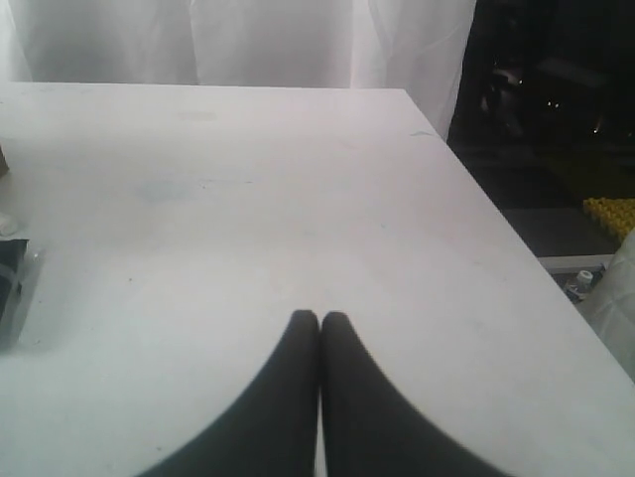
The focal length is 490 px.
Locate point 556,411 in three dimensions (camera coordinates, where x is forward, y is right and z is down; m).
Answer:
(0.293, 0.142, 0.116)

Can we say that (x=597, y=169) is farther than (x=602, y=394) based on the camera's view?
Yes

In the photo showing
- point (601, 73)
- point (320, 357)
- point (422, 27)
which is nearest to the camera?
point (320, 357)

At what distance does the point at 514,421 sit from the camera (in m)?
0.286

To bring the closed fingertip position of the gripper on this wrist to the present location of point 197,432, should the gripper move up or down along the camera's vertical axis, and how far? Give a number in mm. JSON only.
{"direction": "down", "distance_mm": 85}

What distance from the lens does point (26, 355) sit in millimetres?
301

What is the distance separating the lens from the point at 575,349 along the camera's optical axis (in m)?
0.336

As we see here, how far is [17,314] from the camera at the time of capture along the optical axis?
32.7cm

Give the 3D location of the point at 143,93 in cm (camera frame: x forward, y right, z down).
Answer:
(66.6, -23.4, -16.5)

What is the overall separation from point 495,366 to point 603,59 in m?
1.896

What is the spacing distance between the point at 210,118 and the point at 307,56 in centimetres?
21.0

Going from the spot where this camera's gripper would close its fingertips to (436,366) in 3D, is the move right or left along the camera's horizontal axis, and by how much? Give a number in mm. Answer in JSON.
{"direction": "right", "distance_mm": 77}

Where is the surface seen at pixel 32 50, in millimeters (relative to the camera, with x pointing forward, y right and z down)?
(704, -405, -236)

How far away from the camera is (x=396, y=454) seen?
64mm

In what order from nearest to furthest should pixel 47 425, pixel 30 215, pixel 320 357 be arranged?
1. pixel 320 357
2. pixel 47 425
3. pixel 30 215

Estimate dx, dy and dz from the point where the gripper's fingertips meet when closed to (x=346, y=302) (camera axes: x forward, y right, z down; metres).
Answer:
(0.238, 0.023, 0.031)

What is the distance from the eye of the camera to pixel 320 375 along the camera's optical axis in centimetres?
9.8

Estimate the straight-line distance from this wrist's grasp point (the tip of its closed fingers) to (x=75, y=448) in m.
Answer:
0.203

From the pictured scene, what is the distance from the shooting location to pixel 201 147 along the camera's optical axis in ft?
1.794

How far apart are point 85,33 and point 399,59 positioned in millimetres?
458

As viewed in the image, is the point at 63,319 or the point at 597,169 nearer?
the point at 63,319

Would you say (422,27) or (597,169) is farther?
(597,169)

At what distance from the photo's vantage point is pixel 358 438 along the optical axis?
2.67 inches

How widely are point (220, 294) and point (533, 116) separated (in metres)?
1.936

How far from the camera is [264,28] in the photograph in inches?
28.14

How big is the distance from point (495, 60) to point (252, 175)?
160.5 centimetres
